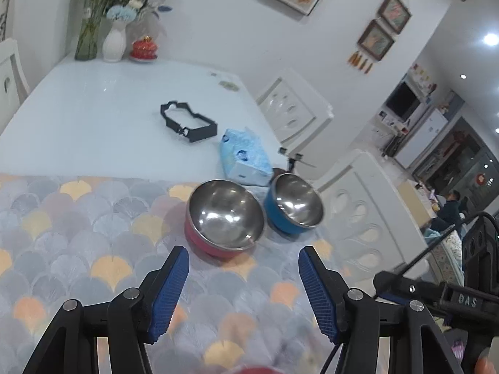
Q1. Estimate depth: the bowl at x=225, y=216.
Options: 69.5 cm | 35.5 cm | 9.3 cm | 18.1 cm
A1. 35.5 cm

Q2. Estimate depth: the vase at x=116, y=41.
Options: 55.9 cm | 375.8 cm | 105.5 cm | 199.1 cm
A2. 55.9 cm

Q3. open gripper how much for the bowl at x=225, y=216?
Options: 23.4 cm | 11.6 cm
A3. 11.6 cm

